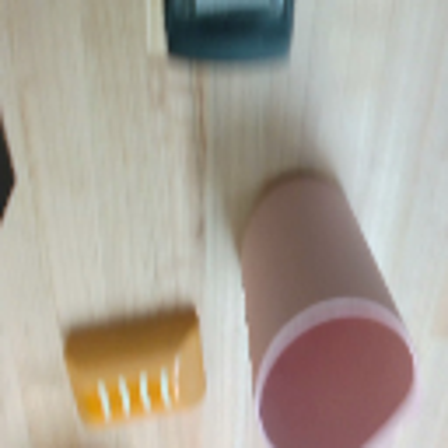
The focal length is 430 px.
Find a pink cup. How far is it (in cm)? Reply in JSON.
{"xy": [334, 365], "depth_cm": 25.2}
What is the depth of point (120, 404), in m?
0.30
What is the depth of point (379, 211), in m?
0.28
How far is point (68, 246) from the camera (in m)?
0.28
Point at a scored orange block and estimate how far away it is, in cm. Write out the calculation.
Position in the image: (120, 372)
Endpoints: (70, 380), (201, 357)
Apparent size = sqrt((201 - 70)^2 + (380 - 357)^2) = 133 px
Real size: about 9.0 cm
Depth = focal length * real size / apparent size = 430 * 9.0 / 133 = 29.1 cm
